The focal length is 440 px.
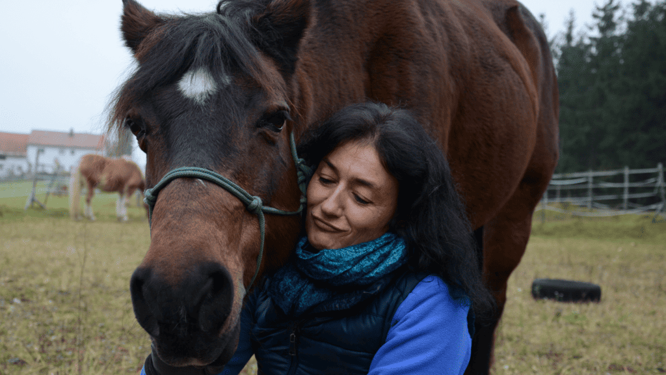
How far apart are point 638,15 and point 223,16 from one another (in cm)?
4064

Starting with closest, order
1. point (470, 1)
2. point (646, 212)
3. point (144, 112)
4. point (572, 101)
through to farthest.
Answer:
point (144, 112), point (470, 1), point (646, 212), point (572, 101)

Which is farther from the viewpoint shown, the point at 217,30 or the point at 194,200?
the point at 217,30

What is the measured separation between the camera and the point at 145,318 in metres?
1.06

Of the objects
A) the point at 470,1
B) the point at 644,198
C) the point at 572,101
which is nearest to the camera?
the point at 470,1

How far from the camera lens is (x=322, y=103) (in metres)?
2.05

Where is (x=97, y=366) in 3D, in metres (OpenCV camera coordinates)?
(-1.61, 1.23, 3.00)

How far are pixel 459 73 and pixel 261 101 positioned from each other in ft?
5.53

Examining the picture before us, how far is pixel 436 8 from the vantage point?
110 inches

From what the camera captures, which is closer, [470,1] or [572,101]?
[470,1]

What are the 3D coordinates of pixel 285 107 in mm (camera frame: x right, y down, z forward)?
(-164, -280, 1527)

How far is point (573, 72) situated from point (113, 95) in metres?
42.3

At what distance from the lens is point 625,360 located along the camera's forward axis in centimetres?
374

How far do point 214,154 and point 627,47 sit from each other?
34504mm

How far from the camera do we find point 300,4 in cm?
169

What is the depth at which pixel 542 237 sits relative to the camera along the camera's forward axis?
45.4 ft

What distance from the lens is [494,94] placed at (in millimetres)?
2965

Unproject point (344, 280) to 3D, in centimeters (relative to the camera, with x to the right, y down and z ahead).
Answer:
(4, 30, 141)

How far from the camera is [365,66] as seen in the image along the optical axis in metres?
2.39

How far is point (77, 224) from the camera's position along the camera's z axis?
11.8 m

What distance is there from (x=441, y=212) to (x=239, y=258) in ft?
2.40

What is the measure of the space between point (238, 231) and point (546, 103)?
13.0 feet
